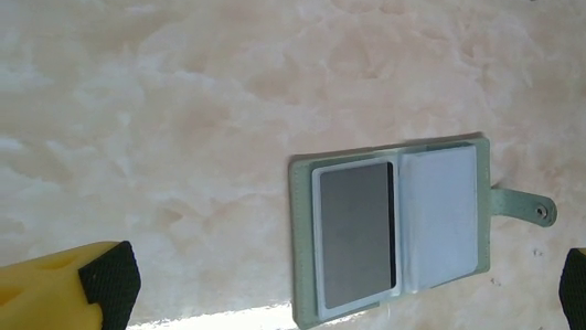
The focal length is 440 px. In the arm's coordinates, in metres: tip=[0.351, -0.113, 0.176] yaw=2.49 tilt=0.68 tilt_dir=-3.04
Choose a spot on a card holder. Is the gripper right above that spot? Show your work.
Card holder: at (391, 221)
Where the gripper would land: (198, 168)
Offset right in the image ≈ 0.121 m
Offset up in the image ≈ -0.042 m
Image right, in the arm's axes = (cos(yaw), sin(yaw)) = (cos(2.49), sin(2.49)) = (-0.795, 0.606)
Image up, in the arm's axes = (-sin(yaw), cos(yaw)) = (-0.606, -0.795)
Move = offset right × image right + offset up × image up = 0.121 × (-0.795, 0.606) + (-0.042) × (-0.606, -0.795) = (-0.071, 0.107) m
Goal = tip + move = (0.351, -0.113) + (-0.071, 0.107) = (0.280, -0.006) m
Distance to move = √((-0.071)² + 0.107²) = 0.128 m
Lined up (within 0.02 m)? 0.128 ≥ 0.02, so no
